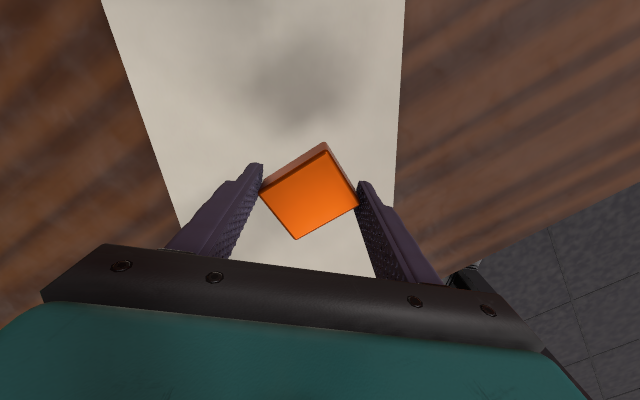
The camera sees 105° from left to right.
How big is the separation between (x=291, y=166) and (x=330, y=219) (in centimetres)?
4.9

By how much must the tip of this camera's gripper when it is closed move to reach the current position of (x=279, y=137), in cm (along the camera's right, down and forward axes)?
(-3.4, -5.4, 5.6)

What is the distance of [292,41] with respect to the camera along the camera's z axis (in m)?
0.228

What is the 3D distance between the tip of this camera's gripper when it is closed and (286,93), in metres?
0.104

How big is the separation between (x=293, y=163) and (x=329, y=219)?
5.0 centimetres

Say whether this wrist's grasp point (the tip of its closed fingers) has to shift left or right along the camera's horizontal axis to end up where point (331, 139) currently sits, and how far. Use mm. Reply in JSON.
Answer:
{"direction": "right", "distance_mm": 21}

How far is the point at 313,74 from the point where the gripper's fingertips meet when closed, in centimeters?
11.4

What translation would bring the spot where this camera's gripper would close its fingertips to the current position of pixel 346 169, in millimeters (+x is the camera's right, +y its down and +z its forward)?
(38, -22, 74)

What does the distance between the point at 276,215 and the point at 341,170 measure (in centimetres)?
5.8

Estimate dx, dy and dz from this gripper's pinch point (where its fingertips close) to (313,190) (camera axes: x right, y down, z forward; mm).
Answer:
(4, 5, -30)

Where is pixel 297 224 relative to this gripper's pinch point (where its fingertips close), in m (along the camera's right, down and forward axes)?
(-0.008, 0.031, -0.019)

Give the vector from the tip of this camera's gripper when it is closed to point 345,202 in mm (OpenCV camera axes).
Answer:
(27, 14, -26)

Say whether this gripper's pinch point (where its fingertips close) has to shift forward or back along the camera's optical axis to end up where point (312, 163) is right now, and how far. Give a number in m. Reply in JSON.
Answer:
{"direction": "back", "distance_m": 0.039}

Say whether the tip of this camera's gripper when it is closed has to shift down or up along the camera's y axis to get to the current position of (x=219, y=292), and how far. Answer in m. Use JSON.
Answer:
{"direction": "down", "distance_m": 0.036}

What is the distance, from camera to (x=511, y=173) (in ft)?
0.981

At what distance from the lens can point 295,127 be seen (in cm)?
26.0

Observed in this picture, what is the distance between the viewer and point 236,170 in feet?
0.910

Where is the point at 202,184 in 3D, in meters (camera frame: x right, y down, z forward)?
(-0.133, -0.018, 0.283)

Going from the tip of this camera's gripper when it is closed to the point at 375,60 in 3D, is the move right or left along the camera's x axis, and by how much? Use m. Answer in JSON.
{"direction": "right", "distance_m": 0.061}

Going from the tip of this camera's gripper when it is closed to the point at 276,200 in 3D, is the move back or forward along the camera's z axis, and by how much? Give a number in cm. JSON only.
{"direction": "back", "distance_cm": 2.8}
